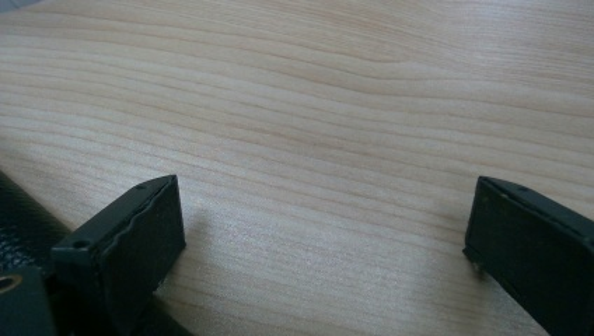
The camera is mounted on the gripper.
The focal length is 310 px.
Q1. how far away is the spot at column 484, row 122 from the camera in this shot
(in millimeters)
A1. Around 116 millimeters.

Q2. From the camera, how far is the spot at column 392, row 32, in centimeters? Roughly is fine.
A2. I'd estimate 14 centimeters.

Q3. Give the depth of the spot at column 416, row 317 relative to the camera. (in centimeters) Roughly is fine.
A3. 8 centimeters from the camera.

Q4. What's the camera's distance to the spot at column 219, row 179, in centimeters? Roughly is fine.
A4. 11 centimeters or so.

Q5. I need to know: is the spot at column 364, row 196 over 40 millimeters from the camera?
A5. yes

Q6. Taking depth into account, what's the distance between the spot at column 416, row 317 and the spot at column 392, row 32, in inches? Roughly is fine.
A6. Estimated: 5 inches.

